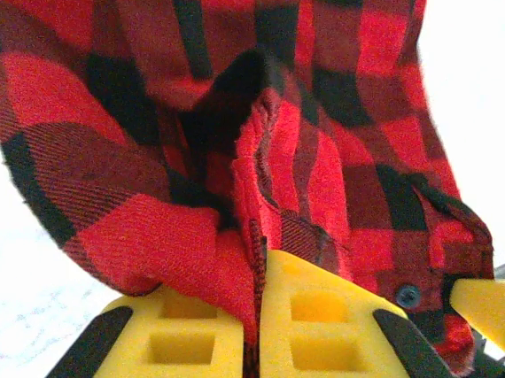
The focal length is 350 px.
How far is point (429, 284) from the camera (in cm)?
17.4
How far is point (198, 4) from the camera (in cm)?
16.4
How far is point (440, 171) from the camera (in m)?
0.209
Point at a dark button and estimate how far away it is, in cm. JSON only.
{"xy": [407, 296], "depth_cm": 17.3}
